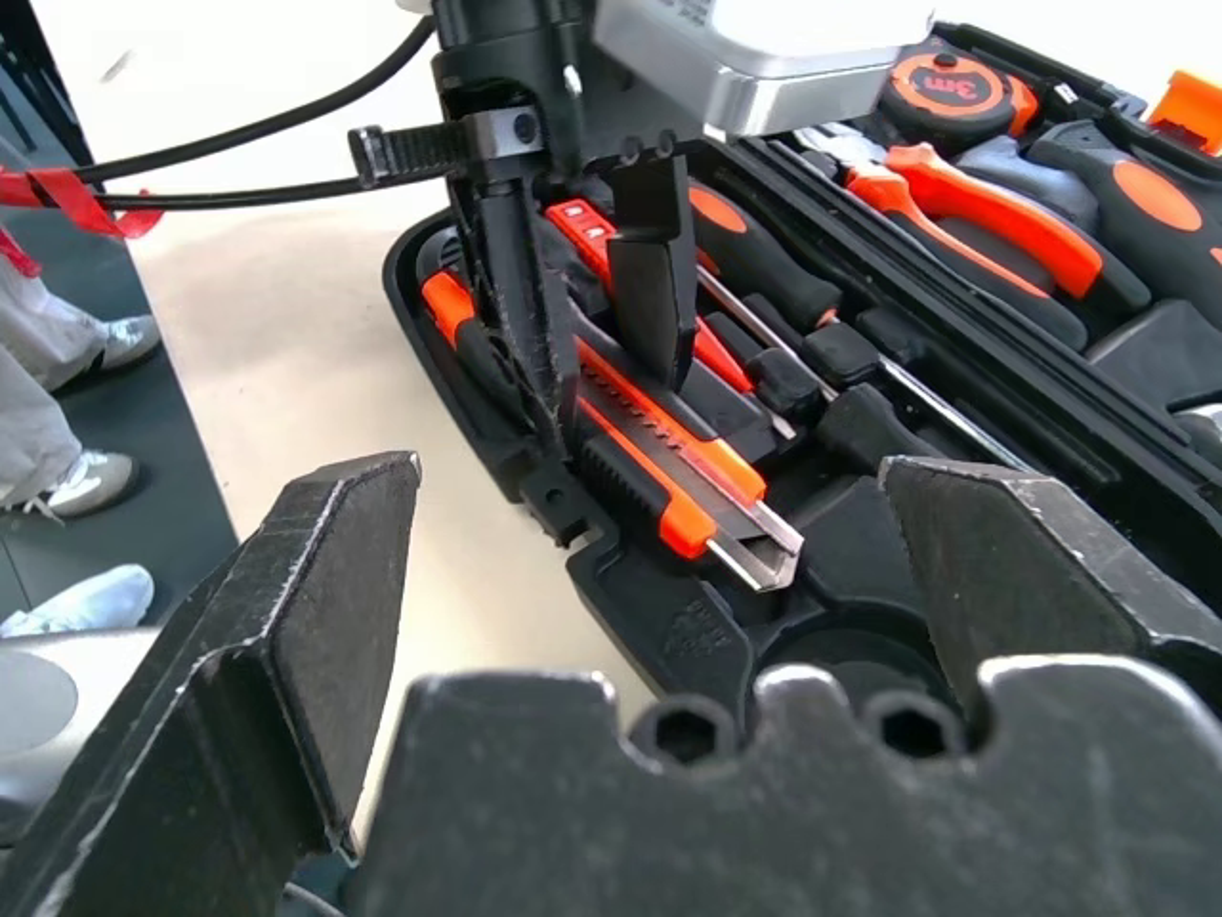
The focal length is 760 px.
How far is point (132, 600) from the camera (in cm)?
100.6
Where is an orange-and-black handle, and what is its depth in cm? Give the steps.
Location: (1083, 268)
Edges: (889, 156), (1148, 303)
Size in pixels = sqrt((1148 - 889)^2 + (303 - 156)^2) = 298 px
Actual size ≈ 9.3 cm
Depth = focal length * actual size / size in pixels = 760 * 9.3 / 298 = 23.7 cm
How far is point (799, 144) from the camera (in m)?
0.278
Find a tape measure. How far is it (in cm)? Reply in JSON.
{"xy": [948, 100], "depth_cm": 28.1}
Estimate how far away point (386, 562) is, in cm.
9.0
